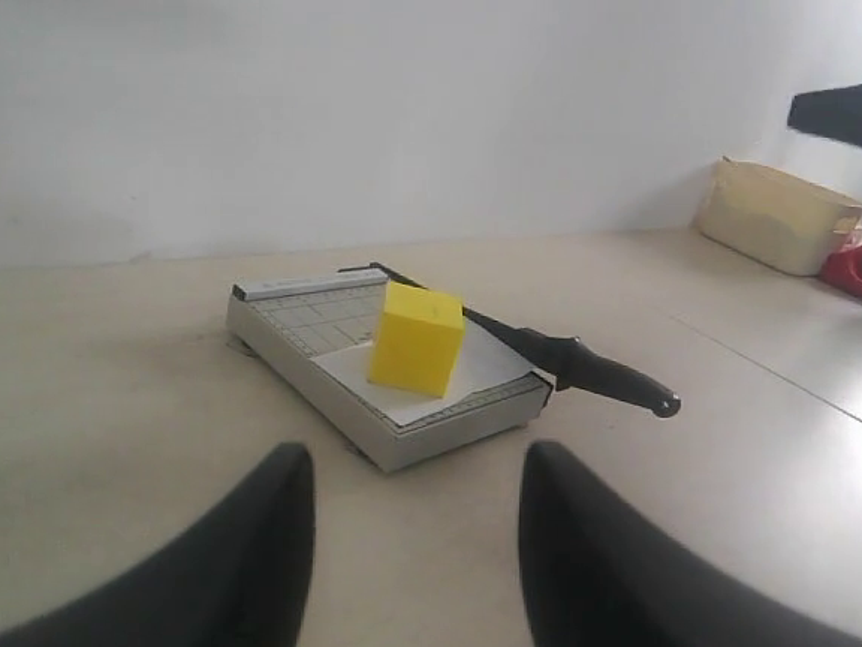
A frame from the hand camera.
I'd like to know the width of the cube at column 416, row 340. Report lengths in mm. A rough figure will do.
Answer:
around 64 mm
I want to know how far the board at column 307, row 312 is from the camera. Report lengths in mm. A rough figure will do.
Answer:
around 616 mm
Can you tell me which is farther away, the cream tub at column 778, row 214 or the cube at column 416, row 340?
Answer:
the cream tub
